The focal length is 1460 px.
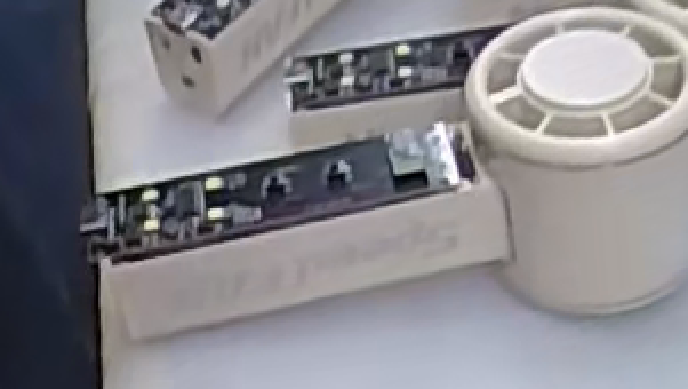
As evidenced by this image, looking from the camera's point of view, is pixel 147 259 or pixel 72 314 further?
pixel 72 314

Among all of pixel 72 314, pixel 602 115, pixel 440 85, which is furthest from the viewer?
pixel 72 314

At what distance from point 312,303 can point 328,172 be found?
0.03 meters

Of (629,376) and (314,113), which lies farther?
(314,113)

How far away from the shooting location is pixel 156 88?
17.86 inches

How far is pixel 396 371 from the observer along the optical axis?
36.6 centimetres

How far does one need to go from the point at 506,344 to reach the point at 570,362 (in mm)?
16

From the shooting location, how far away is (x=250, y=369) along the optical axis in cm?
37.2

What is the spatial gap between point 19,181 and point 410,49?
315 mm

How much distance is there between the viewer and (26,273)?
0.71 metres

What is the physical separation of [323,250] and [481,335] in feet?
0.15

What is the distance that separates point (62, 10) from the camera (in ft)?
2.10

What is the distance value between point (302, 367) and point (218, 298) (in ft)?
0.09

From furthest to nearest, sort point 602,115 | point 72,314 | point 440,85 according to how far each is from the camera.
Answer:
point 72,314, point 440,85, point 602,115

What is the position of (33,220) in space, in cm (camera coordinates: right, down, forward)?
(-14.6, 1.2, 68.3)

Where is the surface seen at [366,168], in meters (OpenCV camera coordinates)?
(0.006, -0.007, 0.364)

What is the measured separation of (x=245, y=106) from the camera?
1.487ft

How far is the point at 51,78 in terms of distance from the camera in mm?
629

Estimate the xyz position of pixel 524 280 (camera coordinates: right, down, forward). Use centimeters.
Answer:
(4.7, 2.2, 37.9)

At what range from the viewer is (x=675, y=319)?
371 millimetres

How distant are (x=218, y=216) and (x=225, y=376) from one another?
0.04m

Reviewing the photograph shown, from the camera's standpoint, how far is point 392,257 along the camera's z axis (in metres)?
0.37
